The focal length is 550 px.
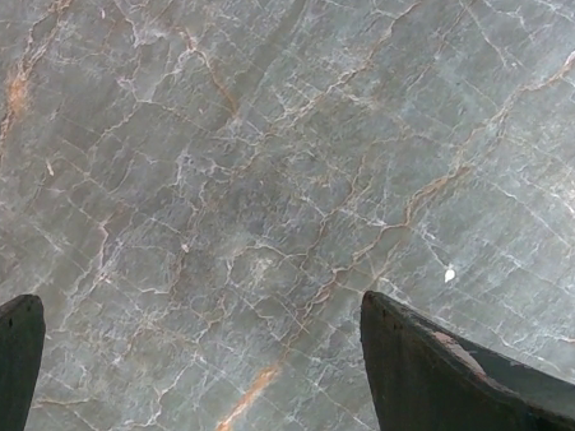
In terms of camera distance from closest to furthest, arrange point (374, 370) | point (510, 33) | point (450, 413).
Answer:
1. point (450, 413)
2. point (374, 370)
3. point (510, 33)

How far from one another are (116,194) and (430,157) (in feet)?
0.427

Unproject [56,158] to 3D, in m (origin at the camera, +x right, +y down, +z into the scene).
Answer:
(-0.104, -0.026, 0.237)

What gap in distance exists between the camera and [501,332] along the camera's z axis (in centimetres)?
22.3

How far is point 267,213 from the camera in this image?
229 mm

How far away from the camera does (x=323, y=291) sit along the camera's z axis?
9.03 inches

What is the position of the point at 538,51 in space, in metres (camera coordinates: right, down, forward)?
(0.089, -0.059, 0.215)

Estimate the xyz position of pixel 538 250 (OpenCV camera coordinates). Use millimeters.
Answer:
(92, 13, 220)

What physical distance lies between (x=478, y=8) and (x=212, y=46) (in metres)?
0.101

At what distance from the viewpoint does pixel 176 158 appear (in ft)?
0.760

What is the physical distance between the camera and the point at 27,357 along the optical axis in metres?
0.127

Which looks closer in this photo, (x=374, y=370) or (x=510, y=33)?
(x=374, y=370)

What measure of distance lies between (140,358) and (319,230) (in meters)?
0.099

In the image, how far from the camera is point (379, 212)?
0.225m

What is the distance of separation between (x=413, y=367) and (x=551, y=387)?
28mm

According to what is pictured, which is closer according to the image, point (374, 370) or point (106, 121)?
point (374, 370)

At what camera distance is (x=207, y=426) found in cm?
23.9

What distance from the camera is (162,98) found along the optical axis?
9.07 inches

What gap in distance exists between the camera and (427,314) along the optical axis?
8.89 inches

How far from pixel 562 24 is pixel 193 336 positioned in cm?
18.4

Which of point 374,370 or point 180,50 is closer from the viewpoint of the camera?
point 374,370

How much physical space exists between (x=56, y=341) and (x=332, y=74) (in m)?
0.170

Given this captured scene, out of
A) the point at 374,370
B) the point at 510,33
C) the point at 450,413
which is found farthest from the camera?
the point at 510,33
